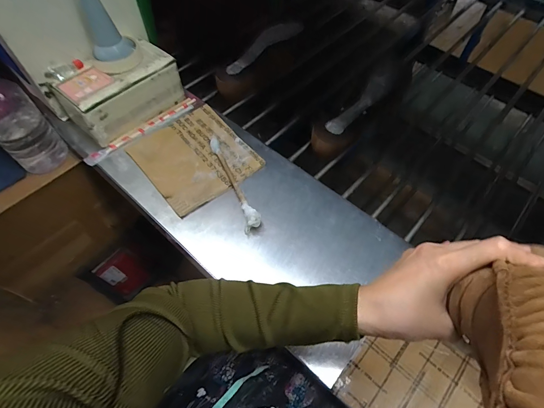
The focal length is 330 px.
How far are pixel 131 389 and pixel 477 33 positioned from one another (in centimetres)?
132.2

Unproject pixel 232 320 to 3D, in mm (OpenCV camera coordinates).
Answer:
(-37, 111, 310)

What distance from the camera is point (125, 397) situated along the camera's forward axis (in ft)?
0.571

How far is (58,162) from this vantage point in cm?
70.4

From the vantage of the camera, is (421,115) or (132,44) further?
(421,115)

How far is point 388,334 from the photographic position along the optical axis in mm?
260

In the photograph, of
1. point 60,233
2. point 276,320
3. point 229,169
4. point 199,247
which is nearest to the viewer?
point 276,320

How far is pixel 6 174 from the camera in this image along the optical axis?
69.7cm

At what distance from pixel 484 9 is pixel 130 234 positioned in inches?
51.02

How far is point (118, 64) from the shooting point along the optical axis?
0.582 m

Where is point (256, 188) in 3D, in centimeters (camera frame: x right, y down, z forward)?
(-2.5, -2.6, 54.8)

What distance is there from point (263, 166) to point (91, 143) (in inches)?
15.90

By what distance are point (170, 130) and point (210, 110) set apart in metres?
0.092

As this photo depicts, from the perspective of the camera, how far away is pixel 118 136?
0.605 metres

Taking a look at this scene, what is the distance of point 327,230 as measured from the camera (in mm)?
506

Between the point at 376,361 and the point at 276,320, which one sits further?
the point at 376,361

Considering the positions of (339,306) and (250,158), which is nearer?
(339,306)

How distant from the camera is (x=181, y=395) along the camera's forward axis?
0.418 meters

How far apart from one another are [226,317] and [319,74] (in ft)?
2.095

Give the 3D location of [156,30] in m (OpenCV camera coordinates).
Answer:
(-0.239, -0.358, 0.672)

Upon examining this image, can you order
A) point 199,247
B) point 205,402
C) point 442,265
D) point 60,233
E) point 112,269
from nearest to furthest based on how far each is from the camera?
point 442,265, point 205,402, point 199,247, point 60,233, point 112,269

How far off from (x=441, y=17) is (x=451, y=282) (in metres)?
1.152

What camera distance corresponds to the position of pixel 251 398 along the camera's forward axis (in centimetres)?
40.8
